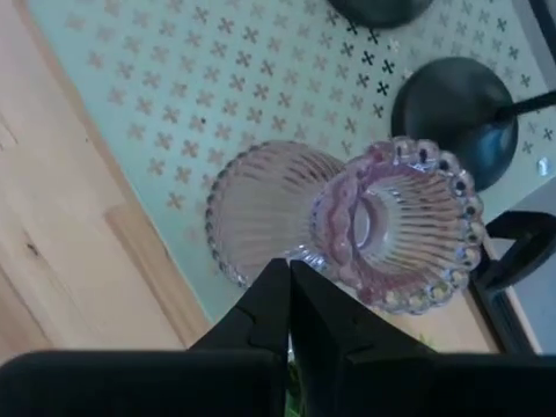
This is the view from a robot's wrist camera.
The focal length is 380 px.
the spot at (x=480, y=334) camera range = 37 cm.
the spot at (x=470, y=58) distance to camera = 19 cm.
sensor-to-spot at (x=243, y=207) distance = 15 cm.
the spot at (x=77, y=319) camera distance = 26 cm.
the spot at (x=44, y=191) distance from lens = 26 cm.
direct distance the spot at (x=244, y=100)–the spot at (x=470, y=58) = 11 cm.
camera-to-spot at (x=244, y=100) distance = 16 cm.
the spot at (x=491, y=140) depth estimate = 17 cm.
